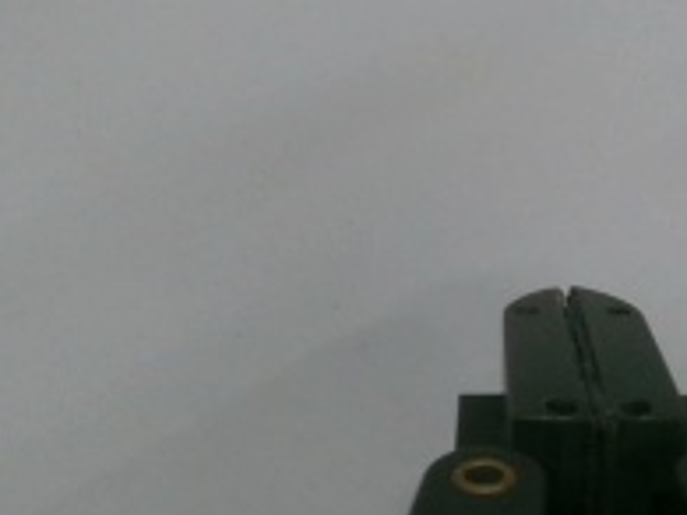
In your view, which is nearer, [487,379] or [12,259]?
[487,379]

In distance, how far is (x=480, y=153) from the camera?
0.491 feet

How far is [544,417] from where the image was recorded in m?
0.074

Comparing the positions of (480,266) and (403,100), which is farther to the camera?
(403,100)

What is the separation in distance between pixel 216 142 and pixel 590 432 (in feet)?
0.348

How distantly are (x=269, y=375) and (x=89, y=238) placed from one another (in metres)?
0.045

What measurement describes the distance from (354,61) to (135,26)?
0.048 metres

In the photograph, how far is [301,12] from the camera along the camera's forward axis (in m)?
0.174

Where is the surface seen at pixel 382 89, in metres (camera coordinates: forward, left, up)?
(0.161, -0.009, 0.034)

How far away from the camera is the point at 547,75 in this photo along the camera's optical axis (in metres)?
0.157

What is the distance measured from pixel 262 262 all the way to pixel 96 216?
0.033m

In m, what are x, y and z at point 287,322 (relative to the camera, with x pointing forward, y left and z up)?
(0.137, 0.009, -0.011)

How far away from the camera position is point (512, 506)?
2.50 inches

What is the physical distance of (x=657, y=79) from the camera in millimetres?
154

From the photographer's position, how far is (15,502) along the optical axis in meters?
0.128

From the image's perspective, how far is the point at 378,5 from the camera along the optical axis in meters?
0.173

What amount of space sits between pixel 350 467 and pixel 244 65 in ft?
0.290

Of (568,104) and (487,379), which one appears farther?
(568,104)

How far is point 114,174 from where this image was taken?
15.8 cm

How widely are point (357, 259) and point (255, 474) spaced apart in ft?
0.137

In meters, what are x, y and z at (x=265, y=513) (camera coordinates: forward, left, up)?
(0.121, 0.012, -0.040)
